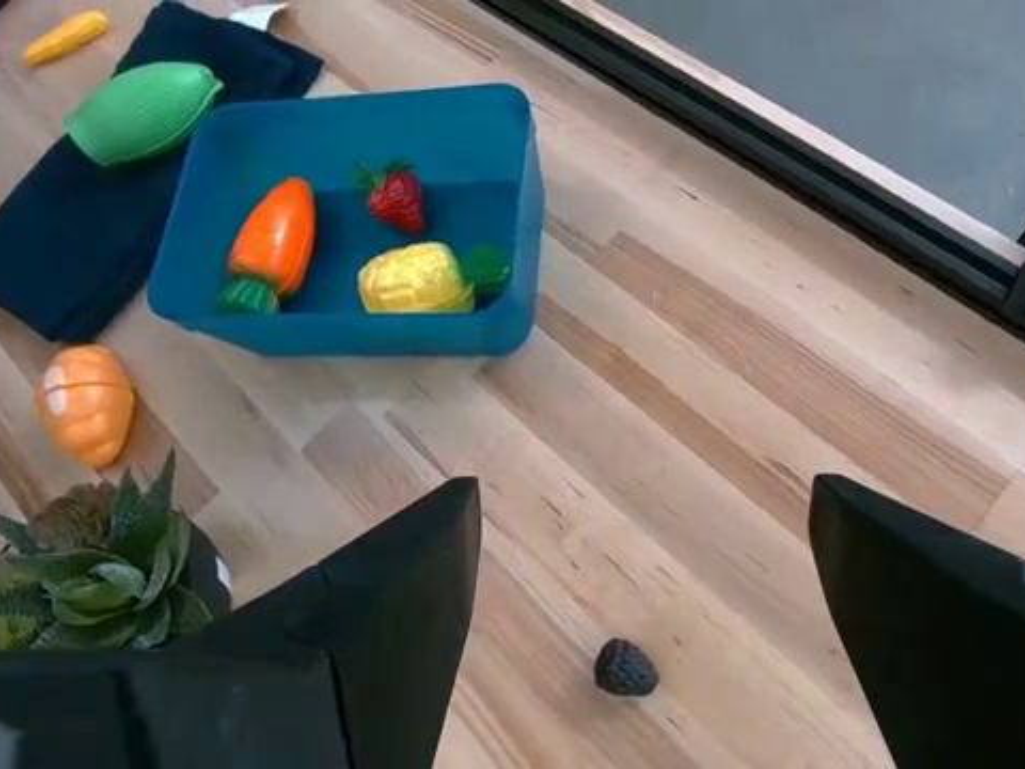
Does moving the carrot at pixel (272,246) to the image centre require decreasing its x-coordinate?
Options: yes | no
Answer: no
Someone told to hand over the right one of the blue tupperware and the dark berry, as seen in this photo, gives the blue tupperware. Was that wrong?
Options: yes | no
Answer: yes
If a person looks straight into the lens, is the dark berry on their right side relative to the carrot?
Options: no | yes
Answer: no
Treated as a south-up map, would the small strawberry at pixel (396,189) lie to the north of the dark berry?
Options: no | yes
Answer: no
